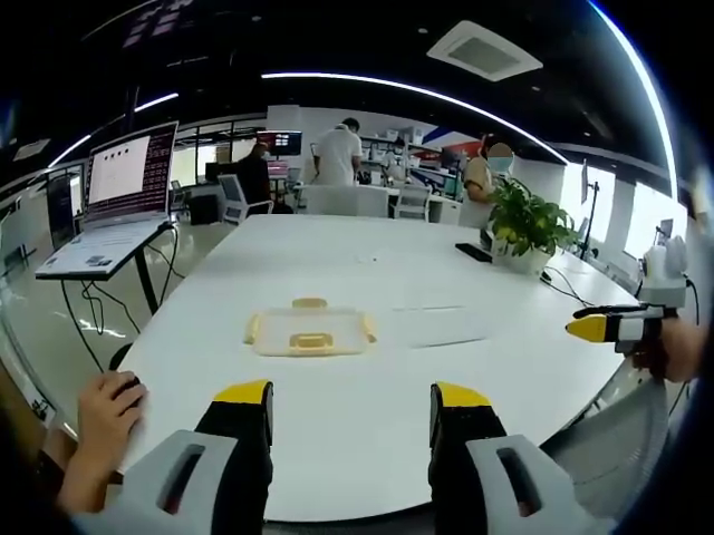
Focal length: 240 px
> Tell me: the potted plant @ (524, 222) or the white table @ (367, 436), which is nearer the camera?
white table
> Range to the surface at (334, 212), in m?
1.228
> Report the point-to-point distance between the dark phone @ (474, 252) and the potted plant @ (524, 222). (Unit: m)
0.243
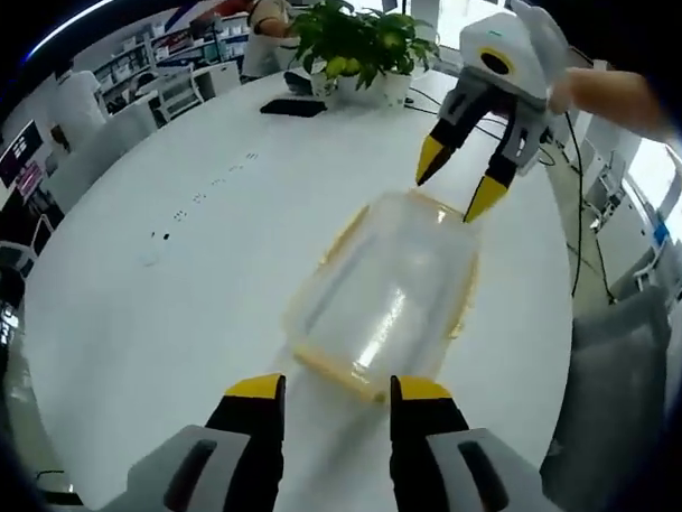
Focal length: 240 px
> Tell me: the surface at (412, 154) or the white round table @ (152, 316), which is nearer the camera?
white round table @ (152, 316)
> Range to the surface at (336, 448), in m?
0.152
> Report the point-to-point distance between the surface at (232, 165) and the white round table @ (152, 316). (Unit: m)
0.288
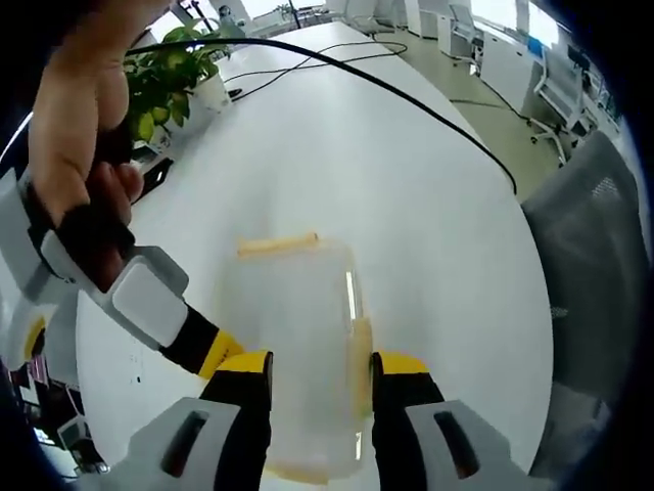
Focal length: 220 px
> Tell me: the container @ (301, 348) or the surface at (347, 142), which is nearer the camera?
container @ (301, 348)
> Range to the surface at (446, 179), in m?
0.219
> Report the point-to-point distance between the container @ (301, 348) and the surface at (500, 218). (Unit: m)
0.260
